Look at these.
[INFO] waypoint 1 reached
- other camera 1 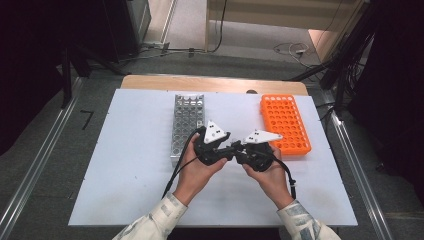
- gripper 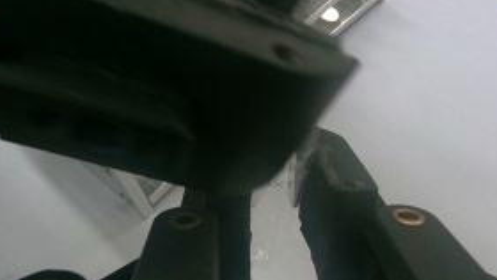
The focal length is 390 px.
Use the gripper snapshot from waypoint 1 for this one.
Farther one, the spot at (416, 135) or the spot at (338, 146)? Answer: spot at (416, 135)
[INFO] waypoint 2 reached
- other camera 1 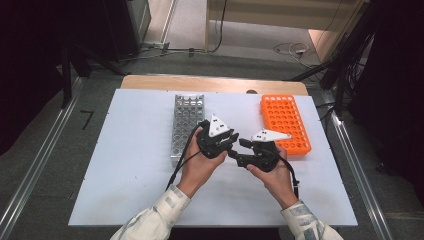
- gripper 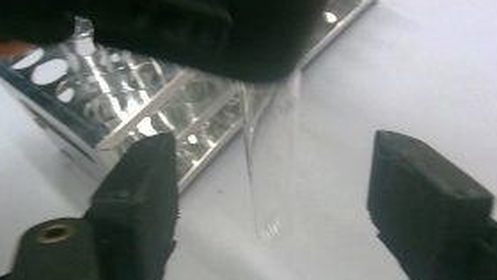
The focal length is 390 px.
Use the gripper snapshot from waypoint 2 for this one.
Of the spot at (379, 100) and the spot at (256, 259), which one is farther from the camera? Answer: spot at (379, 100)
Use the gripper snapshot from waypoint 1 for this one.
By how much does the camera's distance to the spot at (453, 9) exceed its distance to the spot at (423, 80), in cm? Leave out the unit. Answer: 4.2
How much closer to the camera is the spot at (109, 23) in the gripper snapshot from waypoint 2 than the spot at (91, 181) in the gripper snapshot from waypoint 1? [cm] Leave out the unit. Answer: 15.3
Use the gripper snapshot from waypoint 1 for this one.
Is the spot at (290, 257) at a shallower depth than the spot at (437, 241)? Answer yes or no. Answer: No
